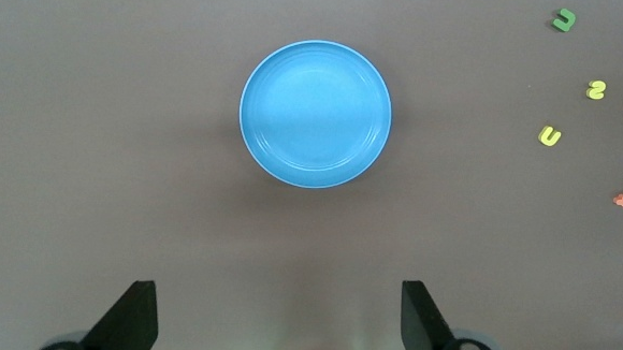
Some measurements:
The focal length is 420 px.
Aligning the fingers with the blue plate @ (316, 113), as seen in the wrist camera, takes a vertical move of 0.053 m up.
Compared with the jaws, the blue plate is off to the right.
